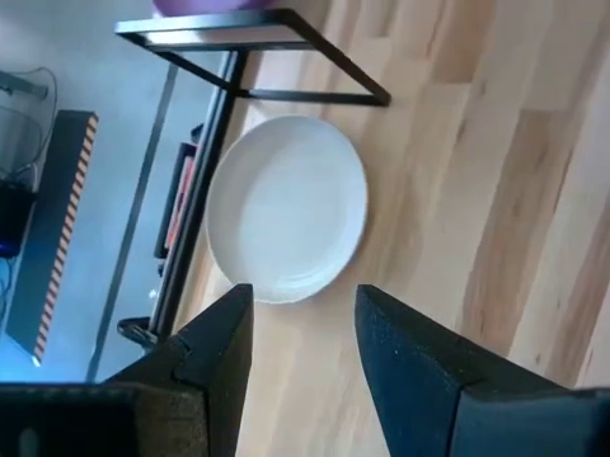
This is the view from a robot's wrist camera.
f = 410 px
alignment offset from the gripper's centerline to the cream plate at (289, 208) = right: 0.3 in, then down: 3.0 in
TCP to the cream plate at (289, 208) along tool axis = 13.4 in
